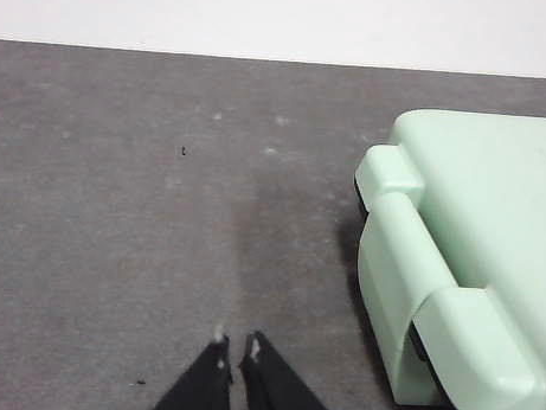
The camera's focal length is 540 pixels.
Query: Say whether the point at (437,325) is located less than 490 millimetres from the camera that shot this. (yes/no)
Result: Yes.
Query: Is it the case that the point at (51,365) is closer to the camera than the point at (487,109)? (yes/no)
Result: Yes.
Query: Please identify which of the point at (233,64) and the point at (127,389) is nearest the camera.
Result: The point at (127,389).
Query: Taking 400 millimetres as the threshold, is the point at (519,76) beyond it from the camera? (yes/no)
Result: Yes.
